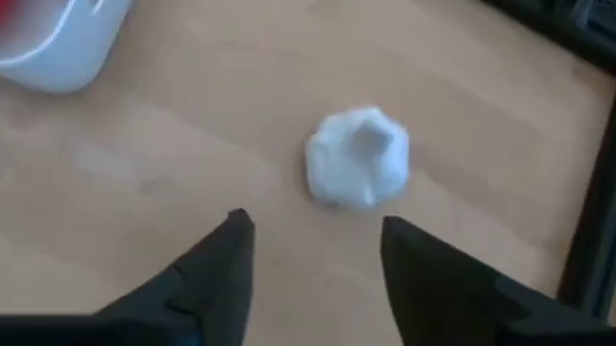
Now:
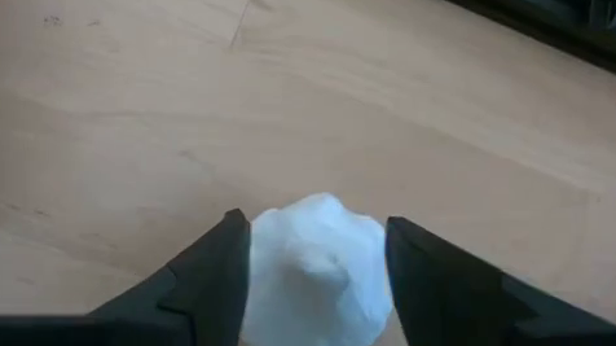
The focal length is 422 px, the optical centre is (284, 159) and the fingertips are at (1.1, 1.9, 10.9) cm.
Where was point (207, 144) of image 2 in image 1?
[293, 70]
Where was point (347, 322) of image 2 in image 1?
[383, 171]
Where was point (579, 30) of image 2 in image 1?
[546, 18]
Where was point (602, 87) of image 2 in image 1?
[560, 59]
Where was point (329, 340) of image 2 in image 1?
[371, 183]
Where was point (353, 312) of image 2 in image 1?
[388, 167]
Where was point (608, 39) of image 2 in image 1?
[566, 26]
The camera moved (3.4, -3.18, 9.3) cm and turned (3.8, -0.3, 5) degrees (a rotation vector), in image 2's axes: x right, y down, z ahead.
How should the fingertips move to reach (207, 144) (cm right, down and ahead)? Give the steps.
In image 1: (293, 70)
Lens distortion: small
Without the rotation = (293, 70) rotated by (-3.8, 0.3, -5) degrees = (289, 98)
Shift in x = 289 - 207 = 82 px
Pixels from centre = 289 - 284 = 5 px
Depth = (focal length * move right - pixels from centre * move ahead) / shift = (422 * 3.4 - 5 * 9.3) / 82 = (1434.8 - 46.5) / 82 = 1388.3 / 82 = 16.9 cm
Right of the camera = (x - centre x) * depth / focal length = (207 - 284) * 16.9 / 422 = -3.1 cm
Down from the camera = (y - centre y) * depth / focal length = (144 - 159) * 16.9 / 422 = -0.6 cm
From the fingertips = (right, down, depth) - fingertips = (-3.1, -0.6, 16.9) - (1.1, 1.9, 10.9) = (-4.2, -2.5, 6.0) cm
Between the fingers? no
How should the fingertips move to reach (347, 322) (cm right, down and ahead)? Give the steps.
In image 1: (383, 171)
Lens distortion: small
Without the rotation = (383, 171) rotated by (-3.8, 0.3, -5) degrees = (388, 190)
Shift in y = 190 - 322 = -132 px
Pixels from centre = 190 - 159 = 31 px
Depth = (focal length * move down - pixels from centre * move ahead) / shift = (422 * (-3.18) - 31 * 9.3) / (-132) = (-1341.96 - 288.3) / (-132) = -1630.26 / (-132) = 12.4 cm
Right of the camera = (x - centre x) * depth / focal length = (347 - 284) * 12.4 / 422 = 1.9 cm
Down from the camera = (y - centre y) * depth / focal length = (322 - 159) * 12.4 / 422 = 4.8 cm
From the fingertips = (right, down, depth) - fingertips = (1.9, 4.8, 12.4) - (1.1, 1.9, 10.9) = (0.8, 2.9, 1.5) cm
Between the fingers? no
